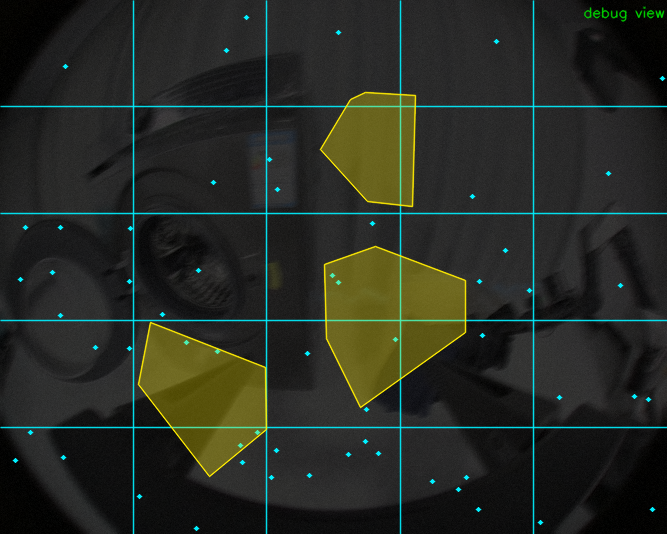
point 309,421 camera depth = 46.1 centimeters
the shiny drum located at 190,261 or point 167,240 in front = point 167,240
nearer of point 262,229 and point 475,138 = point 262,229
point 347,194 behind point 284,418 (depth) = 33.4 centimeters
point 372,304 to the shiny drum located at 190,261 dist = 93.3 centimeters
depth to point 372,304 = 100.6 centimeters
